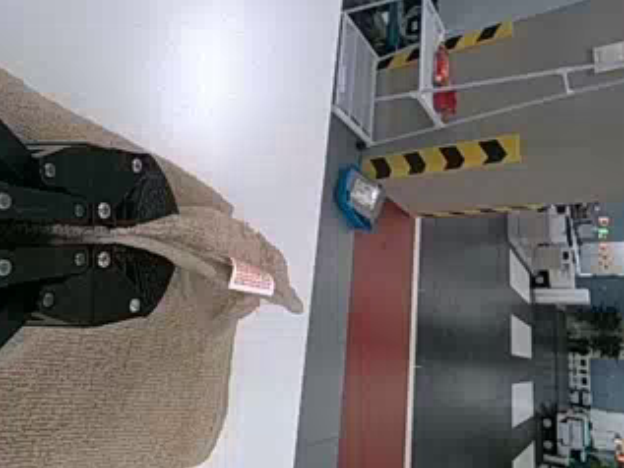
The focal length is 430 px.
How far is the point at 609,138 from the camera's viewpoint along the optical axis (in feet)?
5.523

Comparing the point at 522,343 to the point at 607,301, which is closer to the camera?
the point at 522,343

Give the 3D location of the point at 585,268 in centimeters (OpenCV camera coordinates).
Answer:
(767.7, 96.9, 1175.0)

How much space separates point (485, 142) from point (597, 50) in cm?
57.1

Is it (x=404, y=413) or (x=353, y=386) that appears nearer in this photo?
(x=353, y=386)

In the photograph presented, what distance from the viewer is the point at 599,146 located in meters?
1.751

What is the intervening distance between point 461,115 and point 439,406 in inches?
89.14

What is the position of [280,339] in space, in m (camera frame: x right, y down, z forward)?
(-0.030, 0.101, 0.411)

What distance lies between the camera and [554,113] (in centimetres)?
179.4

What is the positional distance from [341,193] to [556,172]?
3.391 ft

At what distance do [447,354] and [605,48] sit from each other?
2479mm

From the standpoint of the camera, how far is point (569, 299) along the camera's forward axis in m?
7.596

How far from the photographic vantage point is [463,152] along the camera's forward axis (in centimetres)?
200.9

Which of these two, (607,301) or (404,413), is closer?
(404,413)

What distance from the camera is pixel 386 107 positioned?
90.28 inches

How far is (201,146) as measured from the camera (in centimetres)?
34.0

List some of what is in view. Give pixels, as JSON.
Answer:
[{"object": "small white label", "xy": [250, 278]}]

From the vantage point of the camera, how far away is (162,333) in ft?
0.910
